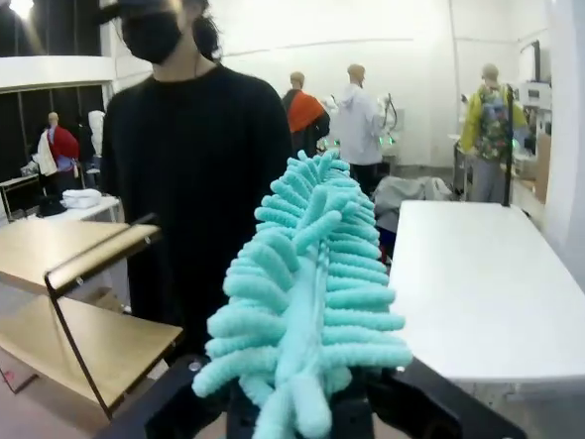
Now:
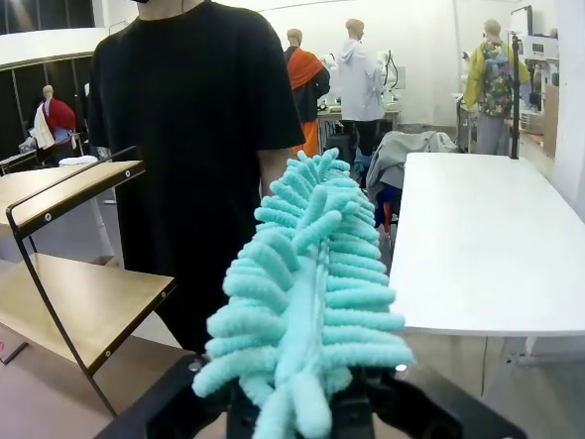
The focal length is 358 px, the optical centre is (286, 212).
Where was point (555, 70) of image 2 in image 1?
[549, 119]
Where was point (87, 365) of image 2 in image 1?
[108, 405]
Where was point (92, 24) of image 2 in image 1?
[99, 52]
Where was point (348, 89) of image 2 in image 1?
[347, 133]
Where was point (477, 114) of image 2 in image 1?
[473, 157]
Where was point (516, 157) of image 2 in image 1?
[507, 204]
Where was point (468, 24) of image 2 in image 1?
[467, 65]
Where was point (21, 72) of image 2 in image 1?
[27, 96]
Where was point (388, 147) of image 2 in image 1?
[384, 192]
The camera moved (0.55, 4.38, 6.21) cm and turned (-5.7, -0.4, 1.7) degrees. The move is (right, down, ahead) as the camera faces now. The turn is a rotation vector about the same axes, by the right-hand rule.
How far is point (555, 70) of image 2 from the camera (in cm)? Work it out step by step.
Match in image 1: (549, 119)
Lens distortion: too large to triangulate
Depth ~ 149.2 cm
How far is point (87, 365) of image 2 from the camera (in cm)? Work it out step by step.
Match in image 1: (108, 405)
Lens distortion: too large to triangulate
Depth ~ 34.1 cm
